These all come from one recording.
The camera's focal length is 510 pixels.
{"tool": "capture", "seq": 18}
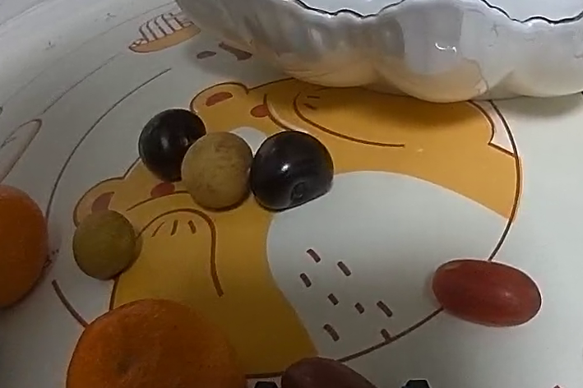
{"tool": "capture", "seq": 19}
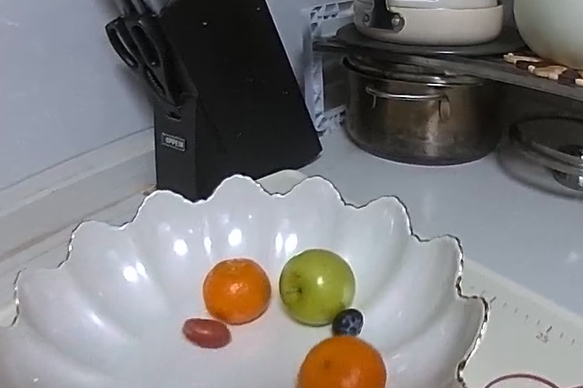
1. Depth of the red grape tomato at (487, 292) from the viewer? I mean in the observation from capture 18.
13.5cm
